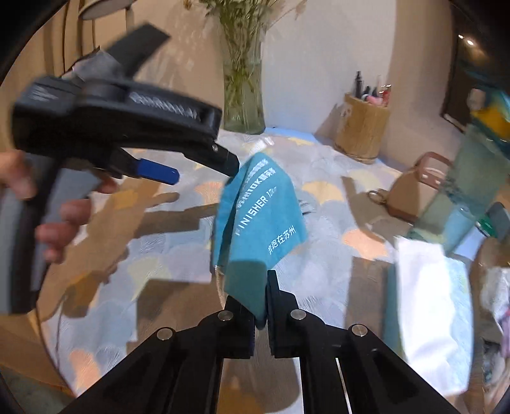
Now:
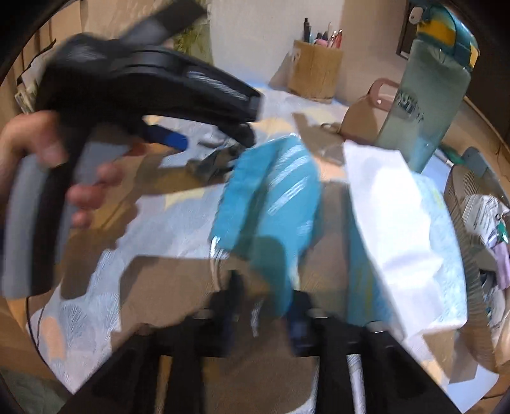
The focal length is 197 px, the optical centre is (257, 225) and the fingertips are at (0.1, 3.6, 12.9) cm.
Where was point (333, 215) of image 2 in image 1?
[374, 295]
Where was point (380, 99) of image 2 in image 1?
[427, 173]
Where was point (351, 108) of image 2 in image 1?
[399, 180]
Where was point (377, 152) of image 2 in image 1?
[424, 248]
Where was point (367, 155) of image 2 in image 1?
[416, 250]
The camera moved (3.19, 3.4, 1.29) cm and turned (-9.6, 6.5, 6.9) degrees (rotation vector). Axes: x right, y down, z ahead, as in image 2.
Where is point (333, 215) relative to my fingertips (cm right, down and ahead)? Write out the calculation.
In image 1: (374, 295)
Lens distortion: too large to triangulate
Depth by eye ~ 16.0 cm
Right of the camera ~ 6.6 cm
Down from the camera ~ -0.9 cm
From the fingertips = (right, down, depth) - fingertips = (6.6, -0.9, 16.0) - (0.1, 3.6, 12.9) = (6.5, -4.5, 3.1) cm
Between the fingers? no
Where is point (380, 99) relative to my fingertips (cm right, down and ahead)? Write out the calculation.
In image 1: (427, 173)
Lens distortion: too large to triangulate
Depth by eye ~ 16.5 cm
Right of the camera ~ 14.9 cm
Down from the camera ~ -15.2 cm
From the fingertips = (right, down, depth) - fingertips = (14.9, -15.2, 16.5) - (0.1, 3.6, 12.9) = (14.8, -18.8, 3.6) cm
Between the fingers? no
